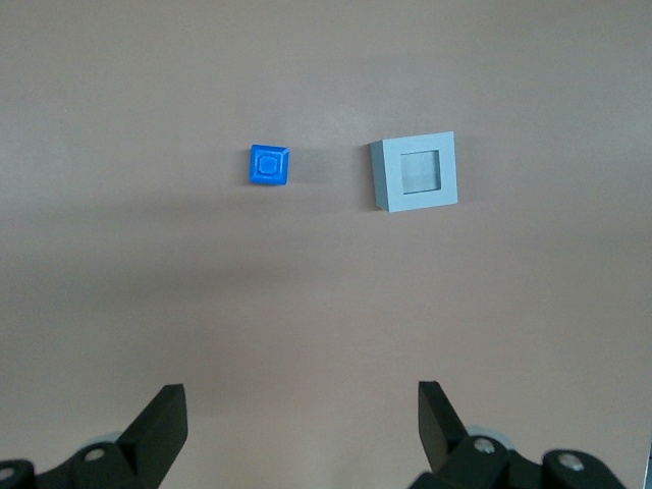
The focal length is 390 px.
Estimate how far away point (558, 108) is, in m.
0.572
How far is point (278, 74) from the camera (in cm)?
52.6
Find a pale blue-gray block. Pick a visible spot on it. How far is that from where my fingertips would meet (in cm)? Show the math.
Where the fingertips would meet: at (305, 380), depth ~ 15.5 cm
Pale blue-gray block: at (415, 175), depth ~ 49.8 cm
Forward = object depth - fingertip depth = 49.8 - 15.5 = 34.3 cm
Right of the fingertips ~ 11.7 cm
Down from the fingertips ~ -14.2 cm
Straight-line distance = sqrt(forward**2 + right**2 + down**2) = sqrt(34.3**2 + 11.7**2 + (-14.2)**2) = 38.9 cm
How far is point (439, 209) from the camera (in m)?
0.583
